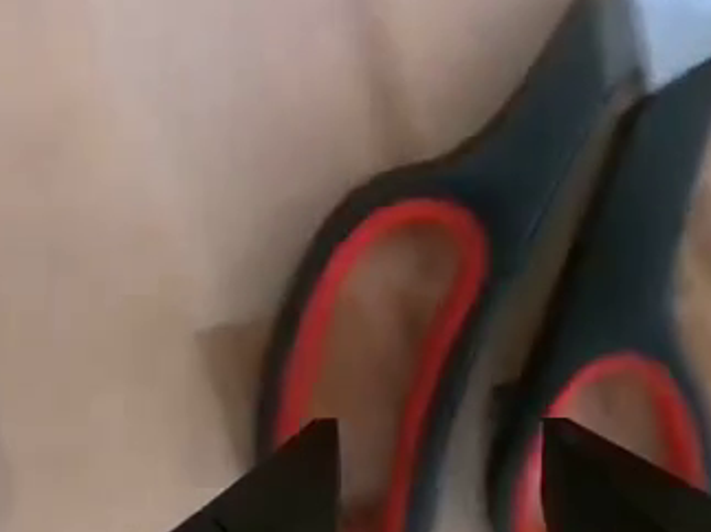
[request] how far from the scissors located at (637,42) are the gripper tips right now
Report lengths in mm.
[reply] 66
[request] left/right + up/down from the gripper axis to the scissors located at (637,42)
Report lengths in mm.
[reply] right 27, up 58
